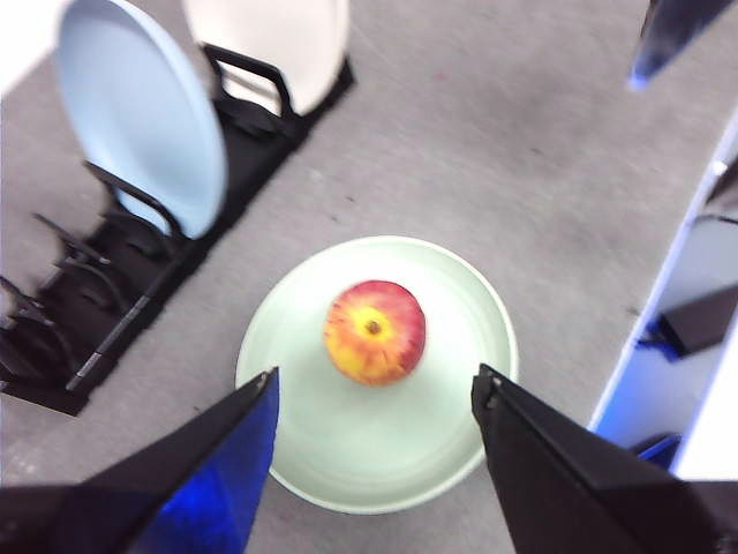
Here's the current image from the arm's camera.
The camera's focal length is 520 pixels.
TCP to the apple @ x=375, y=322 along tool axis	18 centimeters
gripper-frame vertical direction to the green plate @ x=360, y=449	down
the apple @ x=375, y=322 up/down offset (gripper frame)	down 7 centimeters
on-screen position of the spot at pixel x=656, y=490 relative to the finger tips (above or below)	below
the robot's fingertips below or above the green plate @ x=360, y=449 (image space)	above
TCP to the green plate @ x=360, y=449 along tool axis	19 centimeters
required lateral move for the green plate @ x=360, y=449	left
